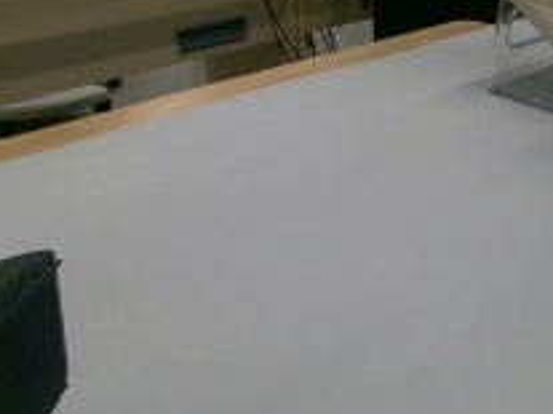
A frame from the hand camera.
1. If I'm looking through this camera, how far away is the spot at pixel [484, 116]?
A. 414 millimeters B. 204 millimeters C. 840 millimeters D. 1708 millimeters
A. 414 millimeters
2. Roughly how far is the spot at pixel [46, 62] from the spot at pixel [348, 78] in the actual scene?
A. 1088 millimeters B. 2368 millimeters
A. 1088 millimeters
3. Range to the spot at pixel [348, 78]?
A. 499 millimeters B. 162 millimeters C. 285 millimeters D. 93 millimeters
A. 499 millimeters
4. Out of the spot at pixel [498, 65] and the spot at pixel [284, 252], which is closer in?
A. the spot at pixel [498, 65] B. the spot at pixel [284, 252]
B. the spot at pixel [284, 252]
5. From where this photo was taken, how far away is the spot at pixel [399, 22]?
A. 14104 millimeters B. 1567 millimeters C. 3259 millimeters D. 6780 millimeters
B. 1567 millimeters
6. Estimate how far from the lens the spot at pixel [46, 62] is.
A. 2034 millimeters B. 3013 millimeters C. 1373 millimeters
C. 1373 millimeters
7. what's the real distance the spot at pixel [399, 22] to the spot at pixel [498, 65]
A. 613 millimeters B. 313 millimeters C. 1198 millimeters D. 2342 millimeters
C. 1198 millimeters
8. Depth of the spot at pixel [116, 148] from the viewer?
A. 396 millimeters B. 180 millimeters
A. 396 millimeters
